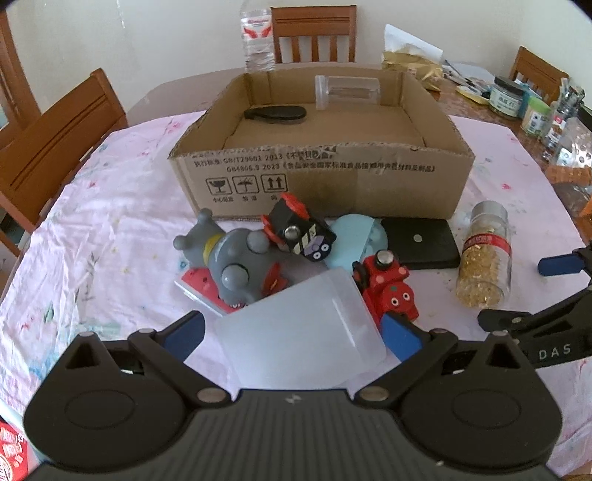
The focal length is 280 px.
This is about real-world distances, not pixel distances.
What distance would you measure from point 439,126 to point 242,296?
0.248 m

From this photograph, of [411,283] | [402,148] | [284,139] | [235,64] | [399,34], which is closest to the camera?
[402,148]

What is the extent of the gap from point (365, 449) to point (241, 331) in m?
0.109

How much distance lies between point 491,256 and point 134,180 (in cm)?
38.9

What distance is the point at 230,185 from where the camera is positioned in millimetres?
220

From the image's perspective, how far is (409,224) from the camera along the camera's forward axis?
22.6 cm

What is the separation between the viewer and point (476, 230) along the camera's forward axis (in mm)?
184

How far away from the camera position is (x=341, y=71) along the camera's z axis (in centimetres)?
33.3

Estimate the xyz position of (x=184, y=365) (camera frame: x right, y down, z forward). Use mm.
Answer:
(-32, 34, 71)

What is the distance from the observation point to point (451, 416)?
1.80 inches

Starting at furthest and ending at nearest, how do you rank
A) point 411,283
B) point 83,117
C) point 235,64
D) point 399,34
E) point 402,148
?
1. point 235,64
2. point 83,117
3. point 399,34
4. point 411,283
5. point 402,148

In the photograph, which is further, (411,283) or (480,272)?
(411,283)

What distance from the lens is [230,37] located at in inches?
38.40

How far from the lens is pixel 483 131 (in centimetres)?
34.2

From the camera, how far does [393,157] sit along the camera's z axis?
18.3 centimetres

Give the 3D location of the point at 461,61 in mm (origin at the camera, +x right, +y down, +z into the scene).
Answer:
(854, -947, 954)

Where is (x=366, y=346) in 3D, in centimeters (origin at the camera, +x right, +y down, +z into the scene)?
(4.0, 5.3, 14.0)

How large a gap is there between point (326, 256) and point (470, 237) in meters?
0.119

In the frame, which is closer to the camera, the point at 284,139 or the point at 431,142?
the point at 431,142

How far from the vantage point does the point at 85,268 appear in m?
0.228

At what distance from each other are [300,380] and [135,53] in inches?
62.22

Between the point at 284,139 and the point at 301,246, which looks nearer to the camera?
the point at 301,246

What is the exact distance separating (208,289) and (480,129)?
0.461m
